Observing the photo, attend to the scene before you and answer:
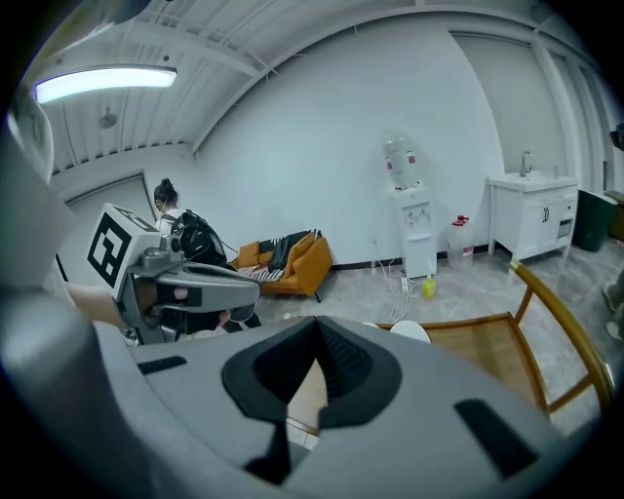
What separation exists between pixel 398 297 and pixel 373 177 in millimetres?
1188

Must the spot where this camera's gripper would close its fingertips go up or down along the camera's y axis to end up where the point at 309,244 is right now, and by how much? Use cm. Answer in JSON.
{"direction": "up", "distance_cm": 9.0}

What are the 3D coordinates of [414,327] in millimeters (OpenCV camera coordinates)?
(247, 204, 300)

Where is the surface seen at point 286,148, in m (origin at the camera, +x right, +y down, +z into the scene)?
(-0.371, -1.192, 1.542)

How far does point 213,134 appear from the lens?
1.833m

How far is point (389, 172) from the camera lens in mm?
1144

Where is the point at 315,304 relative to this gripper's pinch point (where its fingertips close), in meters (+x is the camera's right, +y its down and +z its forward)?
(-0.010, 0.573, 1.424)

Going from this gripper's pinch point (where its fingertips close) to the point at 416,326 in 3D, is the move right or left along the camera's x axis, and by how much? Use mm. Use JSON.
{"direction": "right", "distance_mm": 260}

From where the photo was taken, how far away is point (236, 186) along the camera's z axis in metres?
2.084

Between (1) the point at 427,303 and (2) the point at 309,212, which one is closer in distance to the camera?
(1) the point at 427,303

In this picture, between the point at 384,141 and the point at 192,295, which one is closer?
the point at 192,295

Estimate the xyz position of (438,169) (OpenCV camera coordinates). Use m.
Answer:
(1.137, -0.735, 1.034)

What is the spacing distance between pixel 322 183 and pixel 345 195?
301mm

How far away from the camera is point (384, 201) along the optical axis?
139.4 centimetres

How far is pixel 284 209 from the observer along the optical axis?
1928 millimetres

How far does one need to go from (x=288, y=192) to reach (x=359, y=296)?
1.506 meters

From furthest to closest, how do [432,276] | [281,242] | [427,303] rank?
[281,242], [432,276], [427,303]

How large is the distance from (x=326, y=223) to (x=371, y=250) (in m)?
0.651

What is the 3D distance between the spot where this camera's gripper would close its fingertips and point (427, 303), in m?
1.354

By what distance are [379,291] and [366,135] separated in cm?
155.4

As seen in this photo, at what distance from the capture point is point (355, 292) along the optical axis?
4.883 feet

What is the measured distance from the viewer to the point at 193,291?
98 mm

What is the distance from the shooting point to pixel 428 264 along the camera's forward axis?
47.17 inches

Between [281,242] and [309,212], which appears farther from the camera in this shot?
[281,242]

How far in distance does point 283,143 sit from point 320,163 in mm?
552

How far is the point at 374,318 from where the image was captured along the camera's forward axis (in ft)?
3.632

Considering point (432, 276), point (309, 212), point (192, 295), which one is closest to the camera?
point (192, 295)
